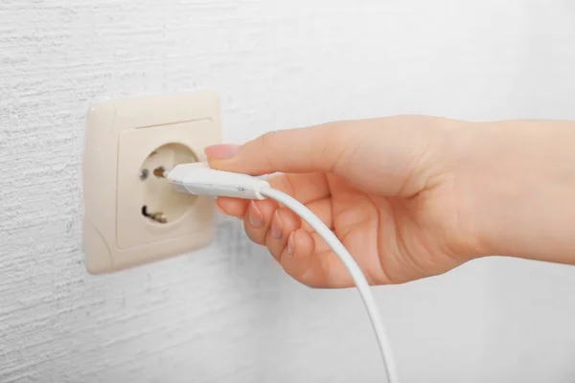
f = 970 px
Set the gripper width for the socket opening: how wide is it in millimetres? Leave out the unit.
40
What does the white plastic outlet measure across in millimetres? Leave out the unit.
86
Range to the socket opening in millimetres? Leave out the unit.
480
